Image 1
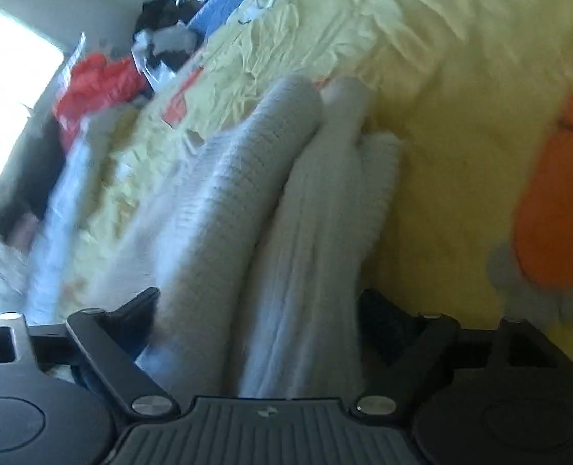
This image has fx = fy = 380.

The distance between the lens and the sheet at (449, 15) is 17.1 cm.
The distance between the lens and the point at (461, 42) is 15.9 cm.
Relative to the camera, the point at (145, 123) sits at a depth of 67.0 cm.
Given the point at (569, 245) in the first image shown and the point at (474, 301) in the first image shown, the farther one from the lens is the point at (474, 301) in the first image shown.
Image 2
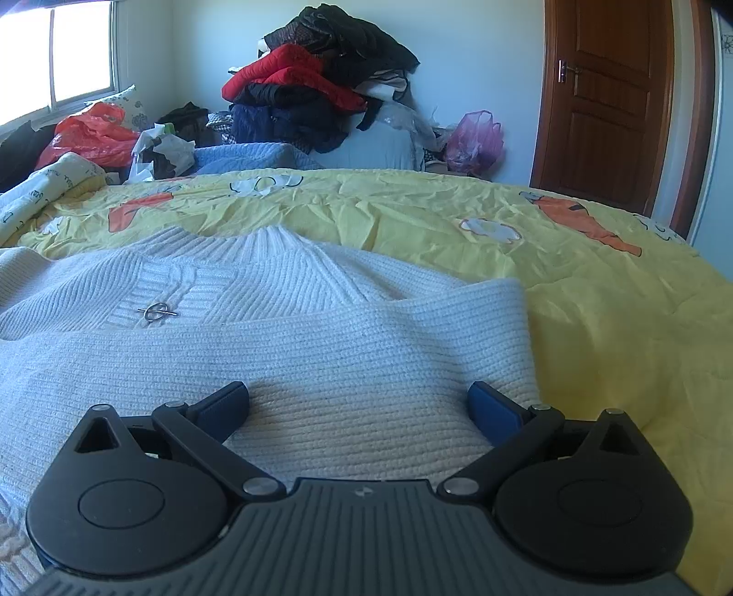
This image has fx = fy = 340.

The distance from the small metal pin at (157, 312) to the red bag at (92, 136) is 83.8 cm.
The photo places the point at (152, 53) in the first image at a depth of 72.0 cm.
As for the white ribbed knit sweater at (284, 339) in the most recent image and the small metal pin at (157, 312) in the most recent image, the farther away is the small metal pin.
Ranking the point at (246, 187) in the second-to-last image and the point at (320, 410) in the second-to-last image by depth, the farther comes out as the point at (246, 187) in the second-to-last image.
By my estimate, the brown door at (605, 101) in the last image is 131.4 cm from the camera.
